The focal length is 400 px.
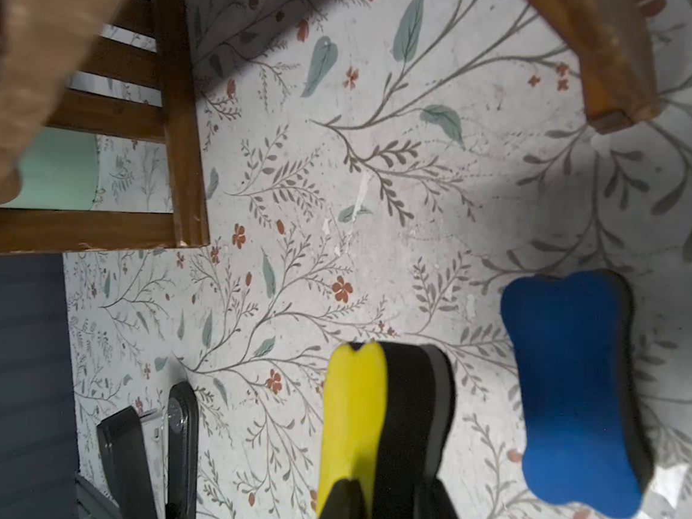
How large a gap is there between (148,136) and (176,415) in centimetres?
20.8

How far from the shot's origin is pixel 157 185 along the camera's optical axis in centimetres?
38.8

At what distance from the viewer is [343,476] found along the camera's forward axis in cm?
9.2

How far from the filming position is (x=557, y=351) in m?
0.121

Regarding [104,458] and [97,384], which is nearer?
[104,458]

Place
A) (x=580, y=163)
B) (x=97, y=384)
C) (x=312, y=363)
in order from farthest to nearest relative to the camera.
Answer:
(x=97, y=384)
(x=312, y=363)
(x=580, y=163)

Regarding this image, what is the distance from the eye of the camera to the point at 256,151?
0.896 ft

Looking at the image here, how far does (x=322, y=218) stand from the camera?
231 mm

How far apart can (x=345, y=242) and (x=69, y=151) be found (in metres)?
0.393

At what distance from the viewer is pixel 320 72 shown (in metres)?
0.227

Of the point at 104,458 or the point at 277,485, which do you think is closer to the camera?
the point at 277,485

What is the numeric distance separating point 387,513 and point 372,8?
7.88 inches

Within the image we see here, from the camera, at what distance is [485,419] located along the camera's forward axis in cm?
16.2

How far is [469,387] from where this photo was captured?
167 millimetres

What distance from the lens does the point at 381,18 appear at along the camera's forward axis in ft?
0.640

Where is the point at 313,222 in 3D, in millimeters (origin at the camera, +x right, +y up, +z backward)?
(-17, 19, -236)

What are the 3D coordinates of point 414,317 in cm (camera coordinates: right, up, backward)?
(3.3, -2.6, -18.7)

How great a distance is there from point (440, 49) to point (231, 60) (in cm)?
17.1

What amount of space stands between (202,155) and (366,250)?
0.589 ft

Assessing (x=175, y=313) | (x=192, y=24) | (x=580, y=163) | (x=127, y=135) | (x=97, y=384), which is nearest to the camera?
(x=580, y=163)

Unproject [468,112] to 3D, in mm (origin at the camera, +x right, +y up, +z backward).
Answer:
(51, 57, -163)

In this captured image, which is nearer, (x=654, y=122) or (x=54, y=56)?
(x=54, y=56)

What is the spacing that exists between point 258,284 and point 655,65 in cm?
23.4
